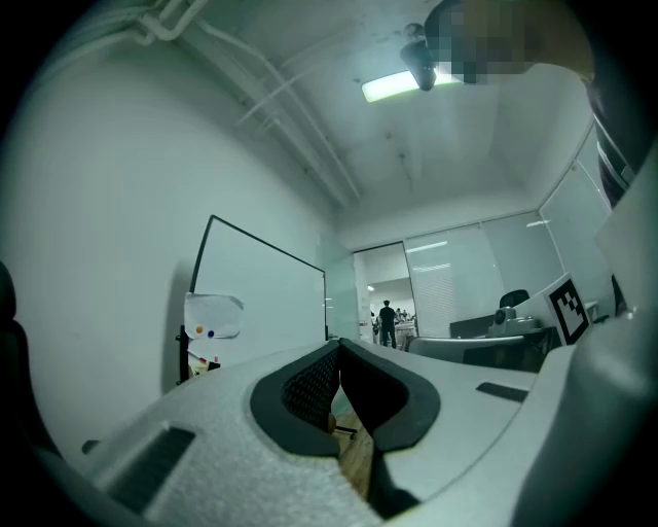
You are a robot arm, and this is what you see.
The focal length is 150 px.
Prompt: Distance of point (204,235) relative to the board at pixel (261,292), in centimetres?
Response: About 48.4 centimetres apart.

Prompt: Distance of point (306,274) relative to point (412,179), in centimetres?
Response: About 269.4 centimetres apart.

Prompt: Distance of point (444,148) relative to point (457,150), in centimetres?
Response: About 25.7 centimetres apart.

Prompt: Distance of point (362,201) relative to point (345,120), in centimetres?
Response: About 156.0 centimetres apart.

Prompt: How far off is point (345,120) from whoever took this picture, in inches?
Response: Roughly 71.6 inches.

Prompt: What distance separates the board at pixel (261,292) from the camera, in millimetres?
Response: Depth: 942 millimetres.

